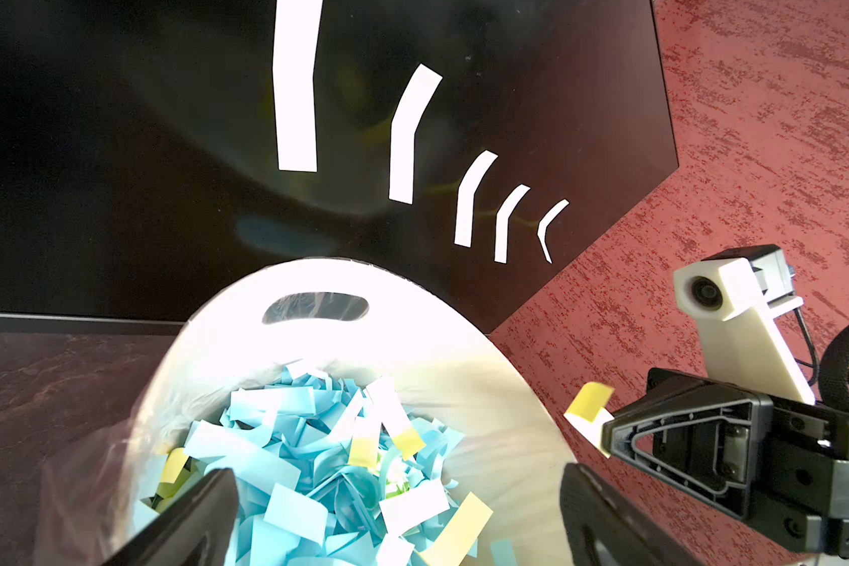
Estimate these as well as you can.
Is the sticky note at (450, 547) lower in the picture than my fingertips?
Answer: Yes.
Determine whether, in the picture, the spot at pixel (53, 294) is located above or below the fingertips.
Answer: In the picture, the spot at pixel (53, 294) is above the fingertips.
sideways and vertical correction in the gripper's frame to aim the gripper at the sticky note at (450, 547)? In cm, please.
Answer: You'd move 3.3 cm to the right and 14.7 cm down.
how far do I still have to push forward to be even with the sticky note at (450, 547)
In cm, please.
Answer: Something like 6.1 cm.
